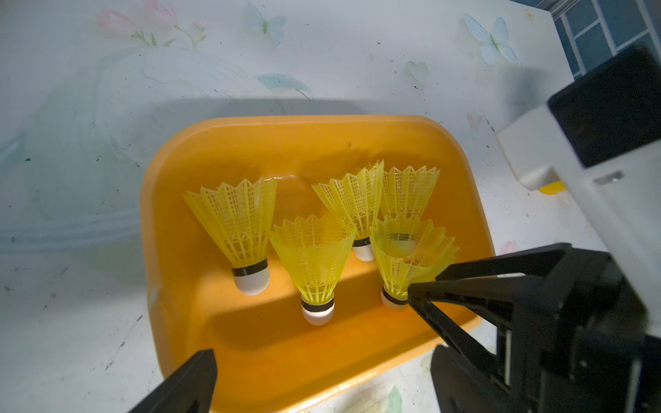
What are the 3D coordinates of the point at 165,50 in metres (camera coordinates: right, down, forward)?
(-0.139, -0.141, 0.204)

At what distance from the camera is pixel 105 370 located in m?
0.15

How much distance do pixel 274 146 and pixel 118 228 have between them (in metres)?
0.13

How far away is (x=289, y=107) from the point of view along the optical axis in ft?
0.77

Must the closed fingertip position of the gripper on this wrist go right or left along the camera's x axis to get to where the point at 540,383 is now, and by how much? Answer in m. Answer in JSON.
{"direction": "right", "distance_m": 0.083}

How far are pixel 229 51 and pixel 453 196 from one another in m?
0.24

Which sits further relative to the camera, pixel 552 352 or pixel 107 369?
pixel 107 369

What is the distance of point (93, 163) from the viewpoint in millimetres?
172

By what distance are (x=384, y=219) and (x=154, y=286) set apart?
165 millimetres

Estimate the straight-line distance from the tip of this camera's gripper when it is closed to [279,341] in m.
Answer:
0.11

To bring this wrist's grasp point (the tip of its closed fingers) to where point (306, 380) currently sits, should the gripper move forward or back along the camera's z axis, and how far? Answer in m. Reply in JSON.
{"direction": "forward", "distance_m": 0.052}

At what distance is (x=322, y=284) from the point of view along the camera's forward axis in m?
0.17

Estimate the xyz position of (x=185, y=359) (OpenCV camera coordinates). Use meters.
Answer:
(-0.076, 0.071, 0.127)

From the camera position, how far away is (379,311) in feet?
0.72

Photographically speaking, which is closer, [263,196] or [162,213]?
[162,213]

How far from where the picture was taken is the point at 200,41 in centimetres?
21.6

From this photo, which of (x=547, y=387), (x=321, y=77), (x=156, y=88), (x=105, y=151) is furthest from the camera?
(x=321, y=77)

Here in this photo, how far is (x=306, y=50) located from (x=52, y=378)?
32.6 centimetres

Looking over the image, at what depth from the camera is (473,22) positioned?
370mm

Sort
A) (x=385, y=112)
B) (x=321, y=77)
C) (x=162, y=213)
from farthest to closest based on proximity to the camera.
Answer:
(x=385, y=112) → (x=321, y=77) → (x=162, y=213)

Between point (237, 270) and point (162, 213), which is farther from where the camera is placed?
point (237, 270)

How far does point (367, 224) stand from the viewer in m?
0.19

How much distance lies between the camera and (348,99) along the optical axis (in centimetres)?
26.1

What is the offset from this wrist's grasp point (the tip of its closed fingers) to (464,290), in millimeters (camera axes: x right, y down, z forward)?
(76, -15, 30)

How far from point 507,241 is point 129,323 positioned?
406 mm

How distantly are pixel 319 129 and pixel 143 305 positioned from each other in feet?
0.57

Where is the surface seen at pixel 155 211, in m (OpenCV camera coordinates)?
(-0.089, -0.004, 0.124)
